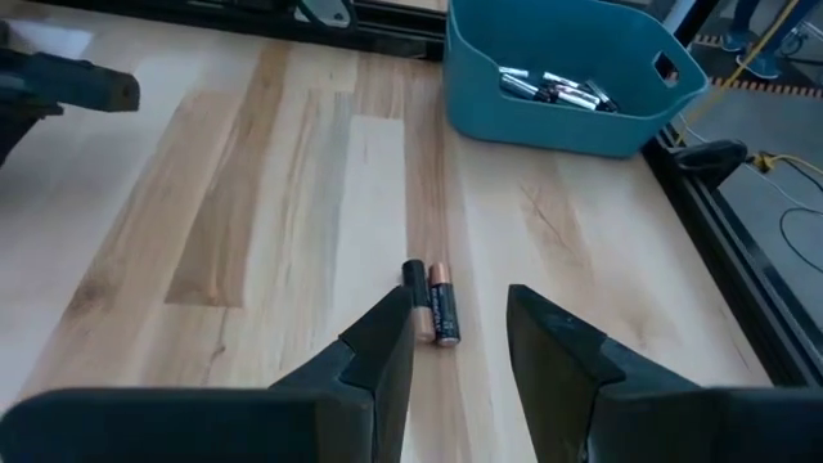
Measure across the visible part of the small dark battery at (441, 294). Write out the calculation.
Actual size ≈ 5.0 cm
Edge pixels: (437, 263), (449, 346)
Apparent size = √((449 - 437)² + (346 - 263)²) = 84 px
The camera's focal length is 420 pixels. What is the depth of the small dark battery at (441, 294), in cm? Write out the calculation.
Distance from the camera = focal length · actual size / apparent size = 420 · 5.0 / 84 = 25.0 cm
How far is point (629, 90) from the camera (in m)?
0.402
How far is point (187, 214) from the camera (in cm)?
25.5
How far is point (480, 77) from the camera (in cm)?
30.0
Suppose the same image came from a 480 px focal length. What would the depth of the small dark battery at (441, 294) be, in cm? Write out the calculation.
Distance from the camera = focal length · actual size / apparent size = 480 · 5.0 / 84 = 28.6 cm
